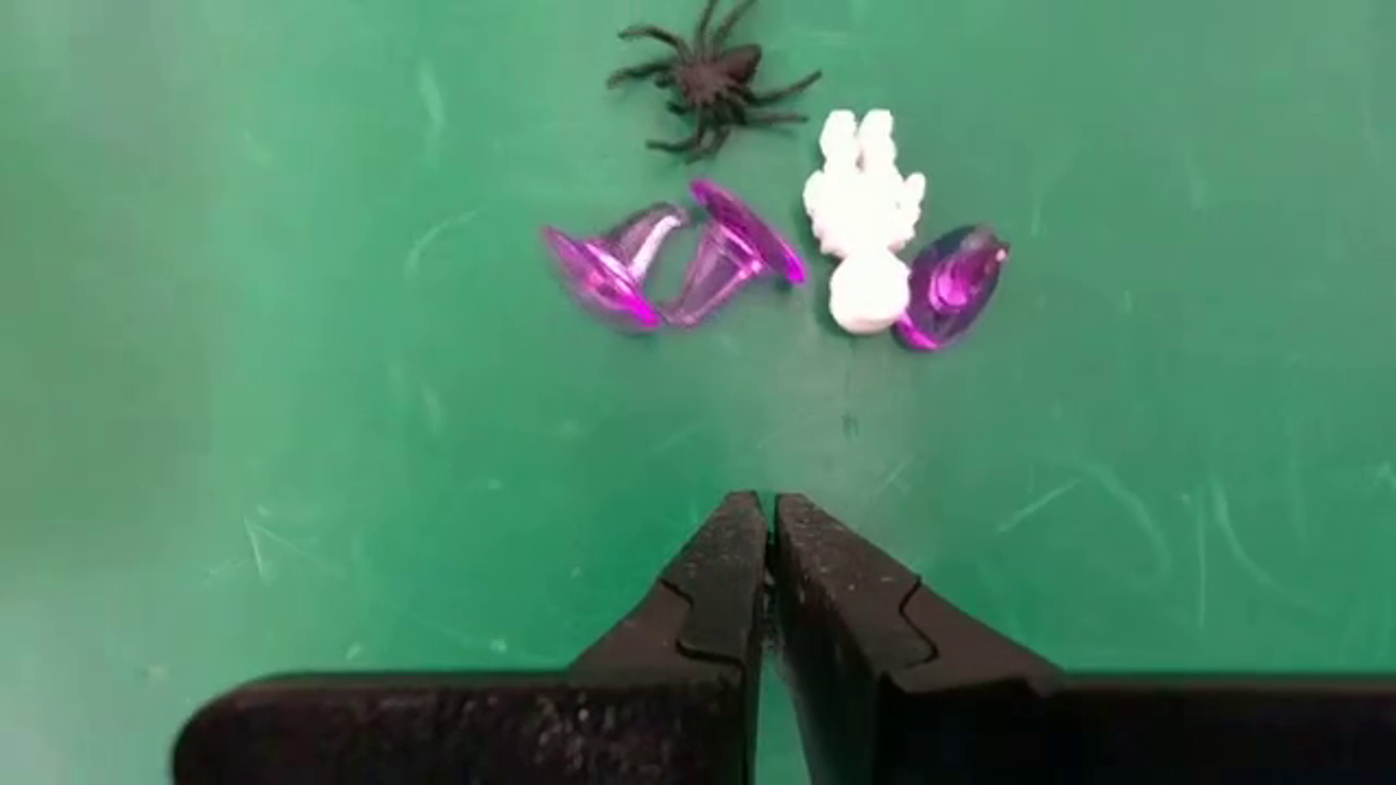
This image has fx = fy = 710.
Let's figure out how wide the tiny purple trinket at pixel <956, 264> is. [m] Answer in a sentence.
The width of the tiny purple trinket at pixel <956, 264> is 0.014 meters.
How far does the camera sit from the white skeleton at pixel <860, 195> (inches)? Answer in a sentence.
Seen from the camera, the white skeleton at pixel <860, 195> lies at a depth of 4.5 inches.
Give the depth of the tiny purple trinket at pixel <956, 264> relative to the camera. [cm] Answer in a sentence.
Looking through the camera, the tiny purple trinket at pixel <956, 264> is about 12.0 centimeters away.
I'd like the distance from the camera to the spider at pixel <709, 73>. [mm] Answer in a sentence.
The estimated depth of the spider at pixel <709, 73> from the camera is 121 millimeters.
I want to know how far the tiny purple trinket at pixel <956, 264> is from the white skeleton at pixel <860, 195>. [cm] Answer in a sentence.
The real-world distance between the tiny purple trinket at pixel <956, 264> and the white skeleton at pixel <860, 195> is approximately 2.1 centimeters.
